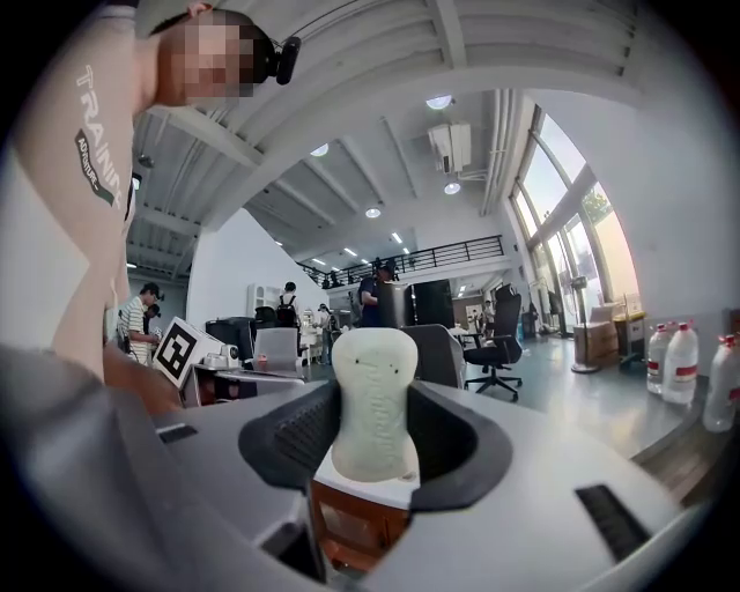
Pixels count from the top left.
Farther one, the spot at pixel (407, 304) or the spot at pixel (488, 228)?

the spot at pixel (488, 228)

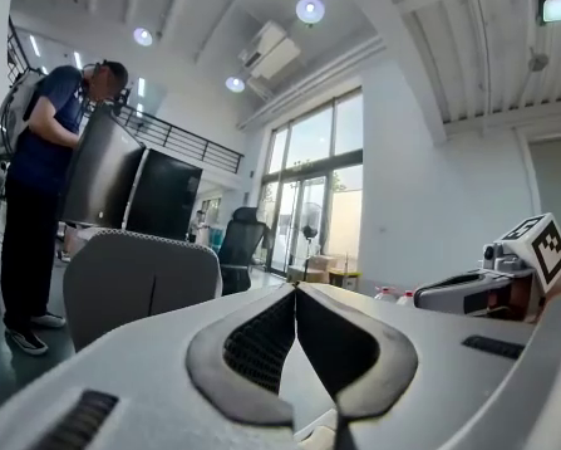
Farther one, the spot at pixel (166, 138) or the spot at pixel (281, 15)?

the spot at pixel (166, 138)

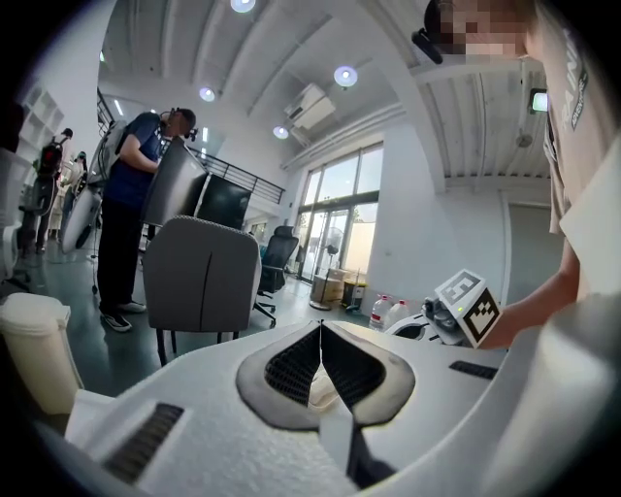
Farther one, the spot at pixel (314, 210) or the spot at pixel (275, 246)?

the spot at pixel (314, 210)

